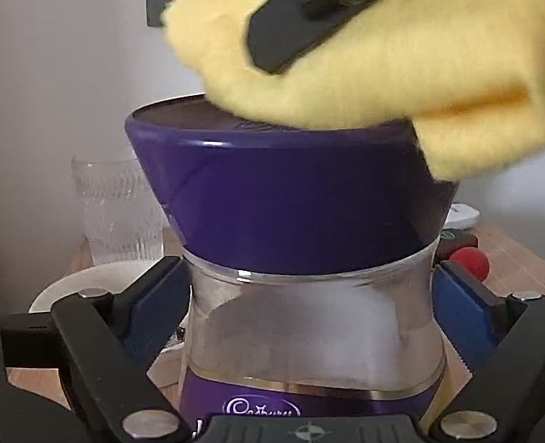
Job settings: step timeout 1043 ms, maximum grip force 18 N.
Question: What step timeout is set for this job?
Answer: The step timeout is set to 1043 ms.

Question: Is it the case that the purple lid at 294,189 lies farther from the camera than point 471,420? (yes/no)
Answer: Yes.

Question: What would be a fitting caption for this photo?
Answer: Gripper around a purple-lidded jar

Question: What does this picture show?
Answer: A clear jar with a purple lid and a purple label stands between the gripper's fingers on a wooden surface, with a fuzzy yellow object above it and a ribbed glass behind.

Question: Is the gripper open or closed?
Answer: Open, around the jar

